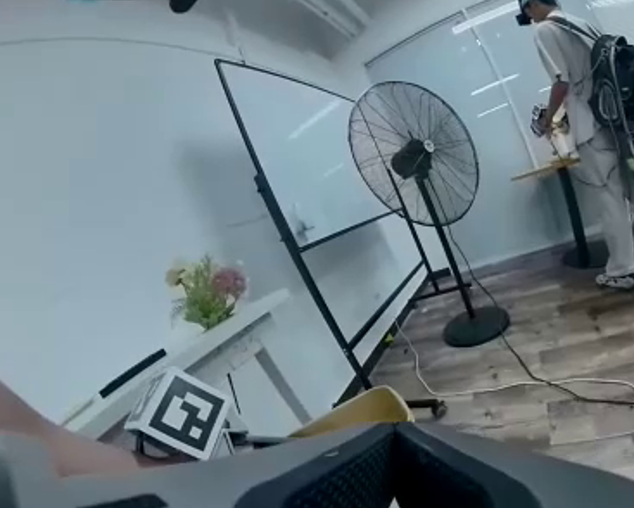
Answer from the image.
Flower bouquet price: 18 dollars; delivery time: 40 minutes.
Question: So is the spot at (555, 294) further from the camera than 300 centimetres, would you say?
Answer: no

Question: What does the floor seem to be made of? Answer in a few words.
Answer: Wood or wood-look planks

Question: Give me the depth of the spot at (527, 444). In centimeters, please. Round it. Say it as you would aloud.
Answer: forty-nine centimetres

Question: How far away from the viewer does the spot at (422, 379) sit (centimeters)? Round it. Say it as you would aloud.
Answer: one hundred fifteen centimetres

Question: Can you tell if the spot at (291, 135) is closer to the camera than the container @ (358, 408)?
Answer: no

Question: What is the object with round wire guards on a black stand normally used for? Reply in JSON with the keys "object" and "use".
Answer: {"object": "fan", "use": "moving air to cool a room"}

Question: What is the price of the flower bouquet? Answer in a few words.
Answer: 18 dollars

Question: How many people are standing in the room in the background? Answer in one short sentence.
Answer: There is one person standing in the background.

